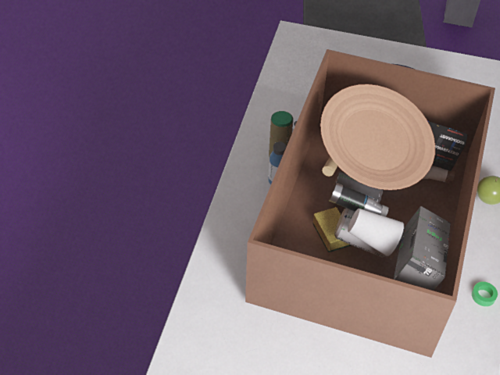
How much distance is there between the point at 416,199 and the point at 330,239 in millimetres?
269

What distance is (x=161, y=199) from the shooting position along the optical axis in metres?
2.835

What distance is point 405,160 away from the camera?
66.72 inches

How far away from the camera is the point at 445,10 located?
3556mm

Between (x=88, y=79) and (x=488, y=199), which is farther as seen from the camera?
(x=88, y=79)

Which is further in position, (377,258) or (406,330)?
(377,258)

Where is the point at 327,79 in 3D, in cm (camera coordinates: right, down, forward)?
(19.2, -26.7, 188.2)

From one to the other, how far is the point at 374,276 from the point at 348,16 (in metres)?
1.625

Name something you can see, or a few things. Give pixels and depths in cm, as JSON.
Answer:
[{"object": "box", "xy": [423, 251], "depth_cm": 148.7}, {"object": "sponge", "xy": [327, 229], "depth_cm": 170.3}]

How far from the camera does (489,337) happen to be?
1585 mm

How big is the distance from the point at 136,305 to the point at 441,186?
116.7cm

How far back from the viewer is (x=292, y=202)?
1799 mm

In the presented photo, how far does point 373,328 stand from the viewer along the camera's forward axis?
5.055 ft

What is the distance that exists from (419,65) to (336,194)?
2.261ft

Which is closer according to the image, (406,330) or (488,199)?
(406,330)

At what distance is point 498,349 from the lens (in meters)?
1.568

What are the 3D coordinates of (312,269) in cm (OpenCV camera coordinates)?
(11.9, 15.7, 145.6)

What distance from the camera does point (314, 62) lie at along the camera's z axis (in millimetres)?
2122
